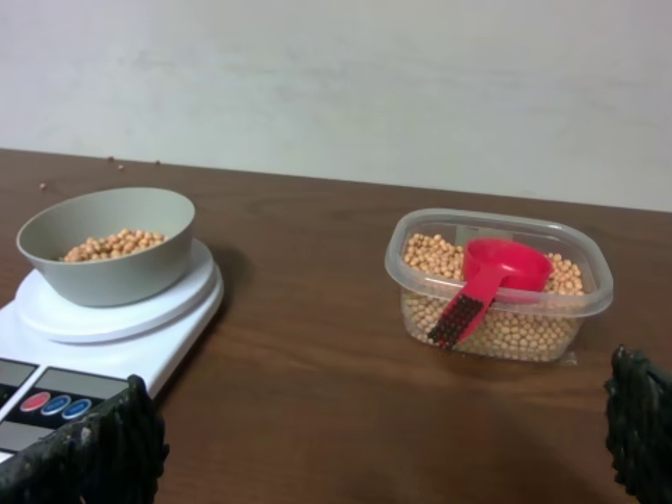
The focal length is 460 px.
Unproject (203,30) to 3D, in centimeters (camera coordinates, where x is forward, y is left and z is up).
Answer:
(57.1, 16.3, 27.5)

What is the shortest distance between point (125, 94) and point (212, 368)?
475 millimetres

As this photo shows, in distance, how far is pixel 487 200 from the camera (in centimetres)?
57.6

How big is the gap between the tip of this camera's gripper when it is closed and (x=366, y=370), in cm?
24.3

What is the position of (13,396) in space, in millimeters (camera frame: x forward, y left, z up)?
(294, 199, -90)

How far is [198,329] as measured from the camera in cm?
34.8

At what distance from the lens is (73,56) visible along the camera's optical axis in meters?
0.633

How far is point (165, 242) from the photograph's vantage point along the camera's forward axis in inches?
12.84

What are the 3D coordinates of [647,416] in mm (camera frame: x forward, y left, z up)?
(74, -53, -28)

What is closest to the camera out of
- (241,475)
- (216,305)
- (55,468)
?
(55,468)

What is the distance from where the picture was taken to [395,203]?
22.55 inches

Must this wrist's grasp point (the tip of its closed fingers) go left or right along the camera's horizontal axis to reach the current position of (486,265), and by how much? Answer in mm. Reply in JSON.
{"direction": "right", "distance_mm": 100}

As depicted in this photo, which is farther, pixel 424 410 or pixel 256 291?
pixel 256 291

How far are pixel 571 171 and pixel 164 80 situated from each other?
544mm

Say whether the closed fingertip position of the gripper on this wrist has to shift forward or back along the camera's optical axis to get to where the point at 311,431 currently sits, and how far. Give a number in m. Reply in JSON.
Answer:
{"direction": "forward", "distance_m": 0.193}

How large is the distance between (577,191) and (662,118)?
122mm

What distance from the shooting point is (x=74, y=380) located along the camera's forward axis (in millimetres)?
301

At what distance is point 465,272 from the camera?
1.113ft

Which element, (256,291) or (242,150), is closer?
(256,291)

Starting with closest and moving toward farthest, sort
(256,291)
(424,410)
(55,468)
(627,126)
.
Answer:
(55,468), (424,410), (256,291), (627,126)

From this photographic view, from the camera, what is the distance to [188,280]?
0.363m

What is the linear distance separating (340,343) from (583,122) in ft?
1.317

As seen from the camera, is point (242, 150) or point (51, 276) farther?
point (242, 150)

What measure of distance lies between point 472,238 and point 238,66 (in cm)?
38.5

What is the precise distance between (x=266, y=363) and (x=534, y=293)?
7.70 inches

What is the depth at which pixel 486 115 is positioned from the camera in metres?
0.541

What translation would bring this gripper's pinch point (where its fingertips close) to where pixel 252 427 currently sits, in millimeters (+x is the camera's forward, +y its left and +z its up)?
(198, 59, -77)
